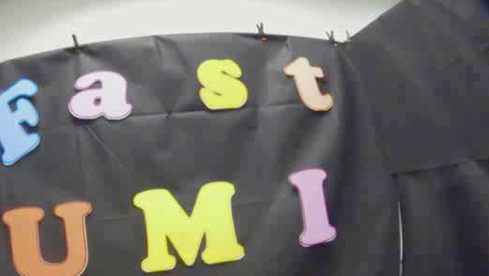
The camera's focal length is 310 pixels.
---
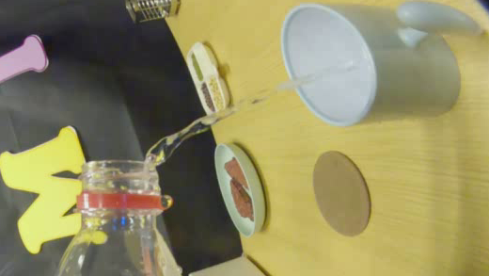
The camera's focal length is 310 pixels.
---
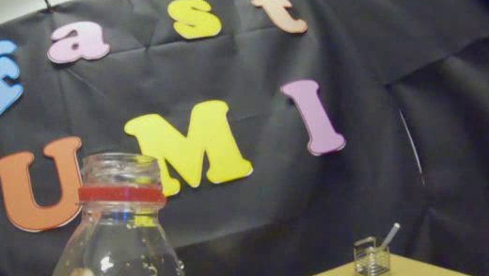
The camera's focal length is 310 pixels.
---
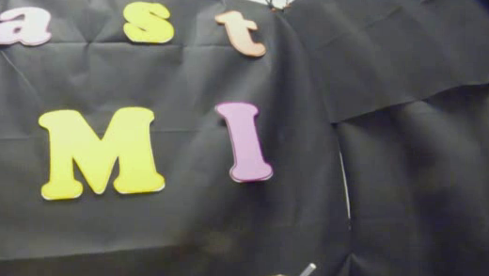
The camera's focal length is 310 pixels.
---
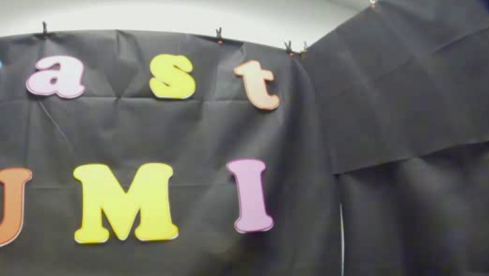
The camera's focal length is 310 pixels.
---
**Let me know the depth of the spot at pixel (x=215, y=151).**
Approximately 115.9cm

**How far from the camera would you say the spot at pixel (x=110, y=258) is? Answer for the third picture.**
Approximately 8.1cm

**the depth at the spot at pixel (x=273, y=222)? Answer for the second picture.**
Approximately 50.3cm

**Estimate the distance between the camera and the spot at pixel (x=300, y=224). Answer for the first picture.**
Approximately 105.5cm

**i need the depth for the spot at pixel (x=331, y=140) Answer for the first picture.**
Approximately 121.3cm

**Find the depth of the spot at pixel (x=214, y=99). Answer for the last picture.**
Approximately 126.7cm

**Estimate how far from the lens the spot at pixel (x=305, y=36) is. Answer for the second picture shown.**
Approximately 16.6cm

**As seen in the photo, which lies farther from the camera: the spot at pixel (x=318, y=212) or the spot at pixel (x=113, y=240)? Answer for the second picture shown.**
The spot at pixel (x=318, y=212)

